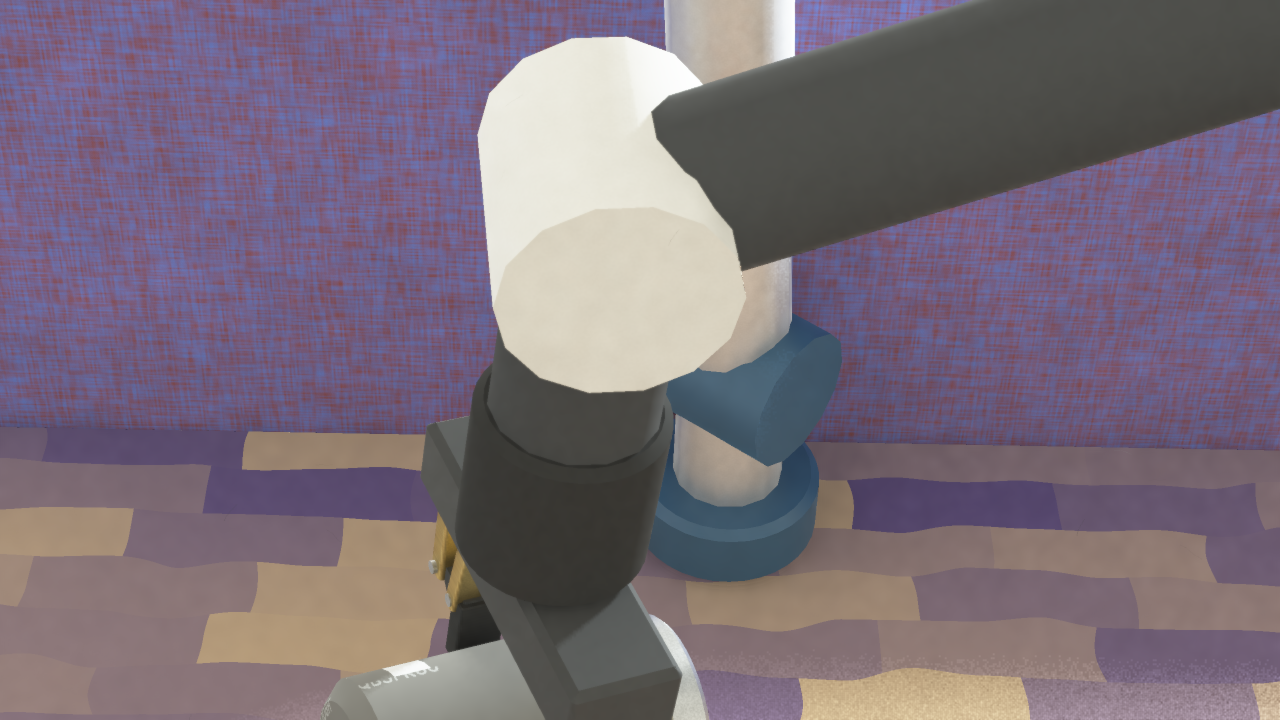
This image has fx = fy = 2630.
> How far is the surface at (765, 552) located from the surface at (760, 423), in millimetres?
89 mm.
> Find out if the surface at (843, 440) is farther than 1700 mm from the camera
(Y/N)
N.
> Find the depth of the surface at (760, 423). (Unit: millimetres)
1132 mm.
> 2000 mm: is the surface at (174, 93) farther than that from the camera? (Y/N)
N.
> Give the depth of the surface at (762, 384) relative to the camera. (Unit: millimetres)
1128 mm.
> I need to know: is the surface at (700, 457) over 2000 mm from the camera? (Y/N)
N.
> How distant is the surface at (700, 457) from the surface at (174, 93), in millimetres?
282 mm.
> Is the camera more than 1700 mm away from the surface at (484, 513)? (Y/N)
N.
